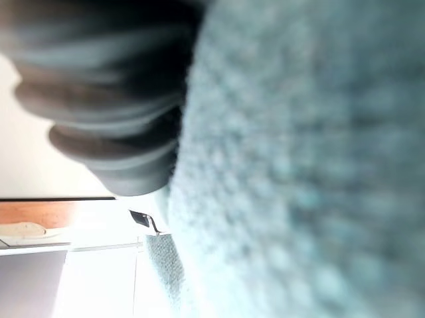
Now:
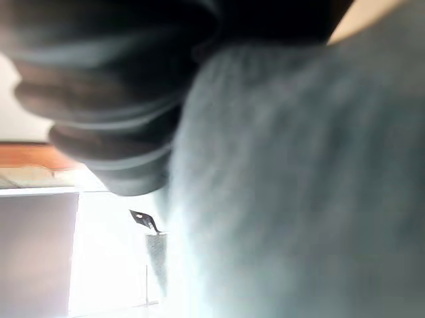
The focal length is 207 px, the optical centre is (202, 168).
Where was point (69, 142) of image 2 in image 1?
on the gripper
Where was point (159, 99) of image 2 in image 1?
on the gripper
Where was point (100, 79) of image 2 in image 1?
on the gripper
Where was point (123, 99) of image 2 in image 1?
on the gripper
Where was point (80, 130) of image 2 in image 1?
on the gripper
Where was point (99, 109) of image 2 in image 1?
on the gripper
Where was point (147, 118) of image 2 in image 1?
on the gripper
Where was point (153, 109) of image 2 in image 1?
on the gripper
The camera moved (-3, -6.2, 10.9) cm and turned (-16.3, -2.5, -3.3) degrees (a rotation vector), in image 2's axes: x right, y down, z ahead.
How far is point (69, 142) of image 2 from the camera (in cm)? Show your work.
Match in image 1: it moves with the camera, so can't triangulate
Depth by eye: about 8.0 cm
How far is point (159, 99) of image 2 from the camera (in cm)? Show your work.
Match in image 1: it moves with the camera, so can't triangulate
Depth by eye: about 6.9 cm
